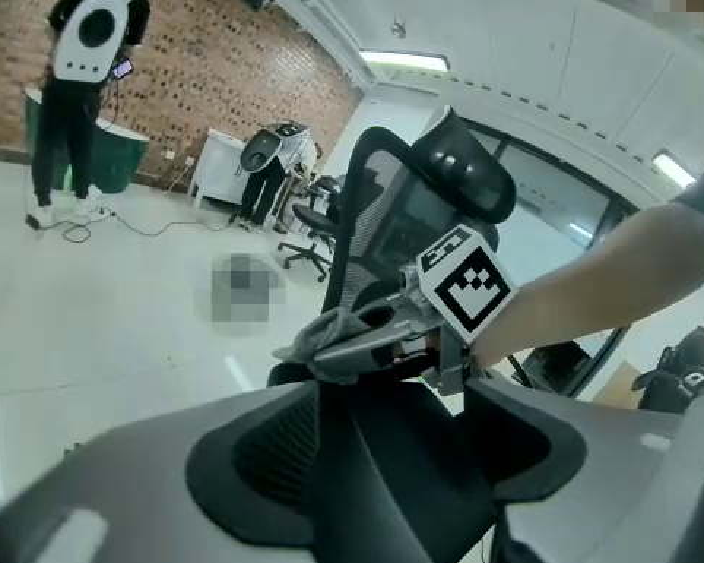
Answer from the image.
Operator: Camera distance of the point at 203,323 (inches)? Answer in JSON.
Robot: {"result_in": 43.5}
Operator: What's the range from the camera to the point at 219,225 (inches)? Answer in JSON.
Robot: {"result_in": 85.0}
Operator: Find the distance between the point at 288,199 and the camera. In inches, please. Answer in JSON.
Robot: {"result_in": 114.3}
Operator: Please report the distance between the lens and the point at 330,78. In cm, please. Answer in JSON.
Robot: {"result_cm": 259.8}
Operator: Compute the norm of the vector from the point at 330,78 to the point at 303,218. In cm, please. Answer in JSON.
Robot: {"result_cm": 248.5}
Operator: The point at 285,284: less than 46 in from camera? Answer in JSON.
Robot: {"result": false}
